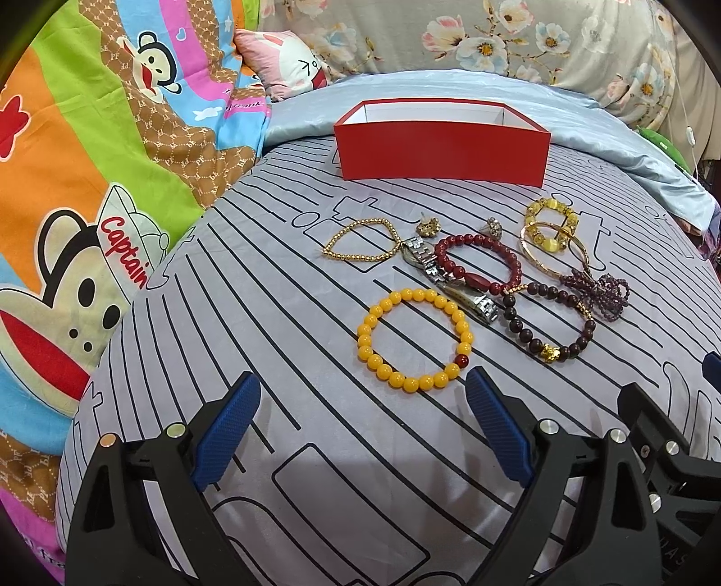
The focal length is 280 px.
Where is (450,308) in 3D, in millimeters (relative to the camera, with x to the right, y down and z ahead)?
(51, 9, 153)

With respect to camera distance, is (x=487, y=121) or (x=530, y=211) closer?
(x=530, y=211)

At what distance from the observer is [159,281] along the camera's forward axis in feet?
0.71

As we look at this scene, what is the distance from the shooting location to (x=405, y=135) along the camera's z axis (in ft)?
0.78

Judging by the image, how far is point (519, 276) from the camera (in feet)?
0.52

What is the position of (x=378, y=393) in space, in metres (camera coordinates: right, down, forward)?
(0.008, 0.049, 0.128)

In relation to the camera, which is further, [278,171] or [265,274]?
[278,171]

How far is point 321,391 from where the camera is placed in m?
0.13

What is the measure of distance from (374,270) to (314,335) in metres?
0.06

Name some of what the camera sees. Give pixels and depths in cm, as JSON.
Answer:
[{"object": "striped bedsheet", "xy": [279, 316], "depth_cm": 16.9}]

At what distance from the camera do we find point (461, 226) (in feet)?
0.68

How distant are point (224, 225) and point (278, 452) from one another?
231mm

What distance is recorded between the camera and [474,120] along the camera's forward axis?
34.6 cm

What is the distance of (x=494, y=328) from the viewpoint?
143 mm

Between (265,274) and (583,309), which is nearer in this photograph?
(583,309)

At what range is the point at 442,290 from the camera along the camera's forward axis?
167 millimetres

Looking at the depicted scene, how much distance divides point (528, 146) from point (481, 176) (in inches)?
2.54

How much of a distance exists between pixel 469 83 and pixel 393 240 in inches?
37.66
